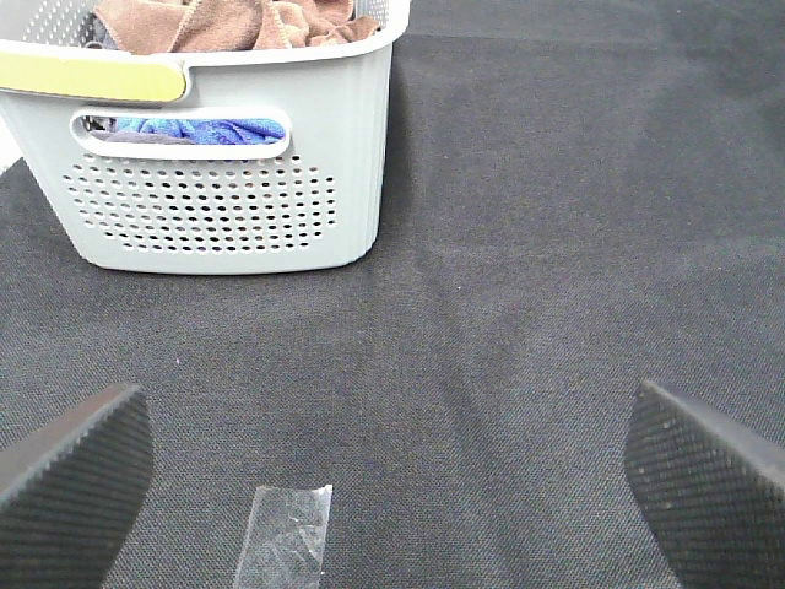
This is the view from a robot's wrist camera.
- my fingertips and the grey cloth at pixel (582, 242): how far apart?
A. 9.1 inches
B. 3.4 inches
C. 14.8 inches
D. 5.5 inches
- C
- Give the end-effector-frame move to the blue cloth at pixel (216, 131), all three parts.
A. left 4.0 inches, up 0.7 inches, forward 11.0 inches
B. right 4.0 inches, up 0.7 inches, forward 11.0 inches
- A
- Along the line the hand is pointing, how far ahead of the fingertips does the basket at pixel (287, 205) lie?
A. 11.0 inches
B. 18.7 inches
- A
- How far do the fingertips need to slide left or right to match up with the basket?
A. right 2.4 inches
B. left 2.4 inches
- B
